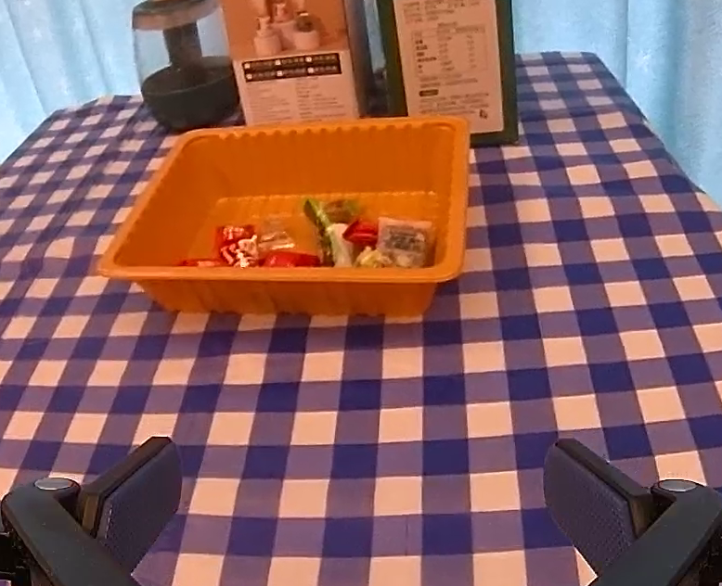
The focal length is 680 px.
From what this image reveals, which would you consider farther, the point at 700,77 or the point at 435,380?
the point at 700,77

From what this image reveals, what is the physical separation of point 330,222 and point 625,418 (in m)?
0.27

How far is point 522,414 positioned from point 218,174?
38.0cm

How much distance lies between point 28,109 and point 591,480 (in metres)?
1.45

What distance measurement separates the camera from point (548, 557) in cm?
34.6

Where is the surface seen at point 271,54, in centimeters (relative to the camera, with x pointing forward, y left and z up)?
(71.9, 9.7, 25.8)

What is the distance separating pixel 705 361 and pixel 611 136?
315 mm

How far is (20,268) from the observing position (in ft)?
2.07

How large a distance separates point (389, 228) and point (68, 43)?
92.2 cm

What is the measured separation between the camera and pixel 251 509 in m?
0.40

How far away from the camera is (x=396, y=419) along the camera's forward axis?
440mm

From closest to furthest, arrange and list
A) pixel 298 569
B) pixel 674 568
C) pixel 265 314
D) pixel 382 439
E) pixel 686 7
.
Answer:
pixel 674 568 < pixel 298 569 < pixel 382 439 < pixel 265 314 < pixel 686 7

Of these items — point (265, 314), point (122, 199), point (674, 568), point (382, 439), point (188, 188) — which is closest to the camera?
point (674, 568)

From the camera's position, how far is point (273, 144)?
629 mm

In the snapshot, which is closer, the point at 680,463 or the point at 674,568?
the point at 674,568

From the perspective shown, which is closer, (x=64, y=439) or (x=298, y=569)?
(x=298, y=569)

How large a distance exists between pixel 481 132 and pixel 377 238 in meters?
0.20

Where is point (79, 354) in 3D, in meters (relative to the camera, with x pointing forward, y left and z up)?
(0.527, 0.226, -0.050)

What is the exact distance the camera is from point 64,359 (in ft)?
1.72

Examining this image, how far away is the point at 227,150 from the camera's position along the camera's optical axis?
640 mm

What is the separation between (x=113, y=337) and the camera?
0.54 m

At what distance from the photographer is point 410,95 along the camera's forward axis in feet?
2.14

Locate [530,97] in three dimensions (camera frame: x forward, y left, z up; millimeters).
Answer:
(767, -196, 225)
